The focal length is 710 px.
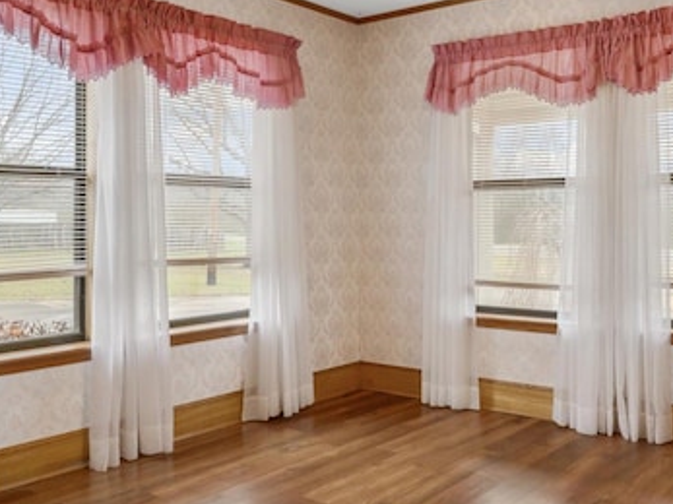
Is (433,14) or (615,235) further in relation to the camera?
(433,14)

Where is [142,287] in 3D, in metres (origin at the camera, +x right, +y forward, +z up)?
(-0.99, 3.86, -0.18)

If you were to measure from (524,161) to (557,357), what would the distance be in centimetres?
125

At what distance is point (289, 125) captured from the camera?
180 inches

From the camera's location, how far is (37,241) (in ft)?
12.1

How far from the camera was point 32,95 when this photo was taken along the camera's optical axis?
361 centimetres

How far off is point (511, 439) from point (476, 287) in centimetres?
108

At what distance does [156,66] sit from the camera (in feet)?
12.9

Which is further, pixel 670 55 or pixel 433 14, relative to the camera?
pixel 433 14

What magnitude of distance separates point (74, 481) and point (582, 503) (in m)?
2.37

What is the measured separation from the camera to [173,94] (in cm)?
402

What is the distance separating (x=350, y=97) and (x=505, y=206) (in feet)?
4.79

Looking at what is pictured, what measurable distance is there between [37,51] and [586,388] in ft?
11.1

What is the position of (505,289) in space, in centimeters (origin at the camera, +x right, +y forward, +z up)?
(112, 460, -25)

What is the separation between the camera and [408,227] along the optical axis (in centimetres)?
504

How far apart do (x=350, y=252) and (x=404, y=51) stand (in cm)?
151

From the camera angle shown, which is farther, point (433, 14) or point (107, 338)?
point (433, 14)

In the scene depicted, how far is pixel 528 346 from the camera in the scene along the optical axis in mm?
4440

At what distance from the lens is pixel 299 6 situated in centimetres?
480

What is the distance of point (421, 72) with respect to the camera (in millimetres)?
4890

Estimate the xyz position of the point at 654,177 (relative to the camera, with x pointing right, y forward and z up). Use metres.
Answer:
(1.76, 3.74, 0.41)
